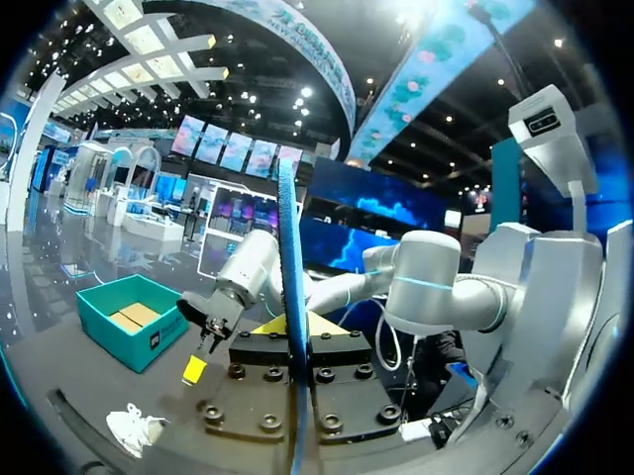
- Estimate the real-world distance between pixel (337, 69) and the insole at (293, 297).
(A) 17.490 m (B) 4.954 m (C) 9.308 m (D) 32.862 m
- B
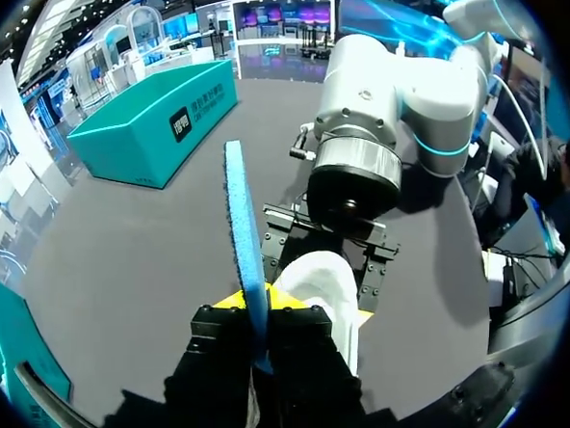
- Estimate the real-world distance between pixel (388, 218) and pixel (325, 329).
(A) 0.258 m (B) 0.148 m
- A
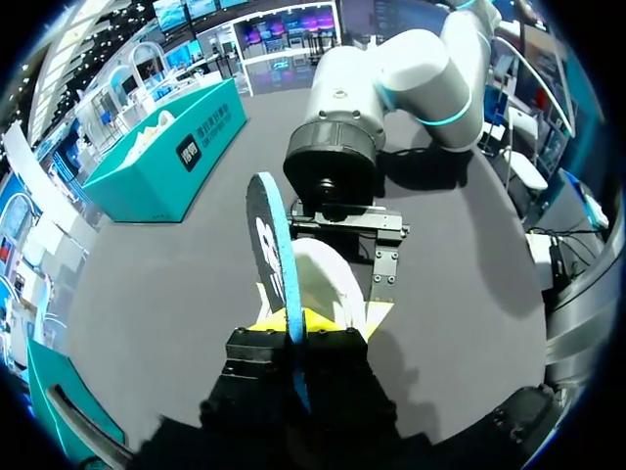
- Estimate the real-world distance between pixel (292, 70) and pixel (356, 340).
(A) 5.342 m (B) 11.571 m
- A
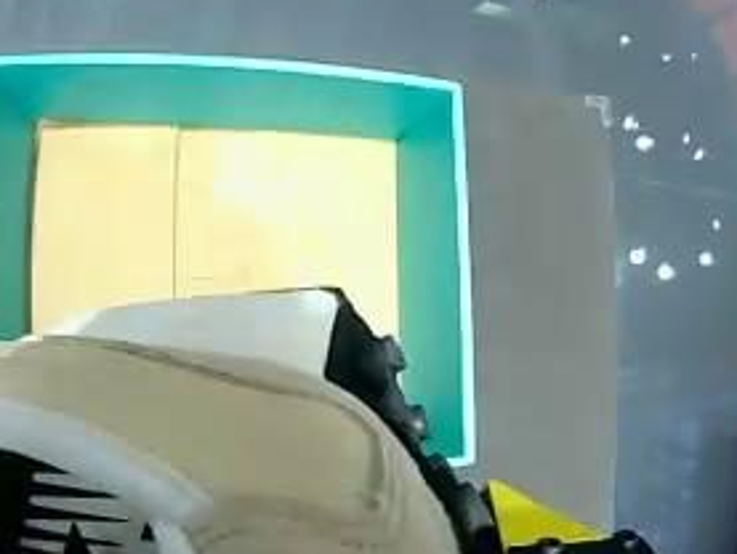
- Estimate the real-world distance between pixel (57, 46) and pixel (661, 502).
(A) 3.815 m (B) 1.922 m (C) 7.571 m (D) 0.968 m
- B
